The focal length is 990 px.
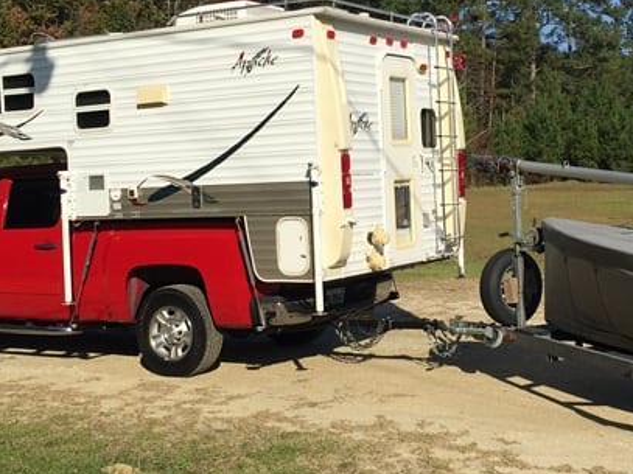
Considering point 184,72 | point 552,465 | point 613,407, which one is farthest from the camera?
point 184,72

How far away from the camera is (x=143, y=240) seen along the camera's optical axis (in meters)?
8.89

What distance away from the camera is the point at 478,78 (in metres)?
65.4

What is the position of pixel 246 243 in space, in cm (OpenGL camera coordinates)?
(-58, -5, -829)

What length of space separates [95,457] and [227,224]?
2.62 meters

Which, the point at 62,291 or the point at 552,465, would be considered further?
the point at 62,291

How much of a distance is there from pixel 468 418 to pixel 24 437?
3.13 meters

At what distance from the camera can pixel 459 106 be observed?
9556mm

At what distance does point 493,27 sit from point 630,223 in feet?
138

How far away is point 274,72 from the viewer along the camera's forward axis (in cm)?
815

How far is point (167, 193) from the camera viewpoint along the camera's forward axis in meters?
8.72

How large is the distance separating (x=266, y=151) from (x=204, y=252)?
1.05 metres

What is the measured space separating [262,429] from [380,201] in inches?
96.8

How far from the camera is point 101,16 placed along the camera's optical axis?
39.2 meters

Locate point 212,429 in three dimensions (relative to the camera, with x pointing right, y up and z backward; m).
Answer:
(-0.73, -1.37, -7.08)

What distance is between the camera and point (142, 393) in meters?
8.36

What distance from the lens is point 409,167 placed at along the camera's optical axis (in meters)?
8.99

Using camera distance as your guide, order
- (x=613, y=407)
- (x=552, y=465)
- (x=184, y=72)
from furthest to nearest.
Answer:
(x=184, y=72)
(x=613, y=407)
(x=552, y=465)

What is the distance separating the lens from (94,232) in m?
9.20

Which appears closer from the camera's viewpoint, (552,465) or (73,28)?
(552,465)

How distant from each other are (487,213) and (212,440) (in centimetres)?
2643

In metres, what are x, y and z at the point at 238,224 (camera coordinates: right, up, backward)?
(-0.65, 0.10, -8.33)
